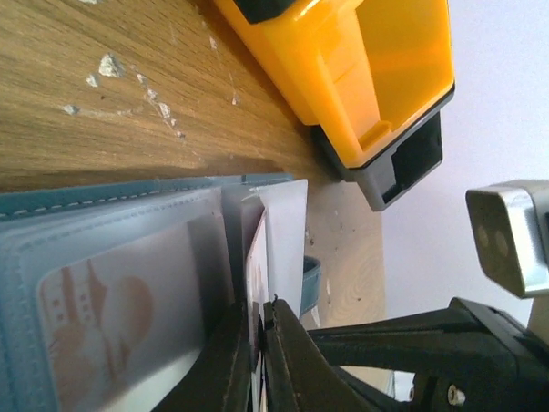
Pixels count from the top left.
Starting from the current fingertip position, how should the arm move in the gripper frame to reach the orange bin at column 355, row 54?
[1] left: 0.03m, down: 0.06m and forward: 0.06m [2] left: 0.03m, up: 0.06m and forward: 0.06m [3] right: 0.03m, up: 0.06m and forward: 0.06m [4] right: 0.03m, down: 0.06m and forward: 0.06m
3
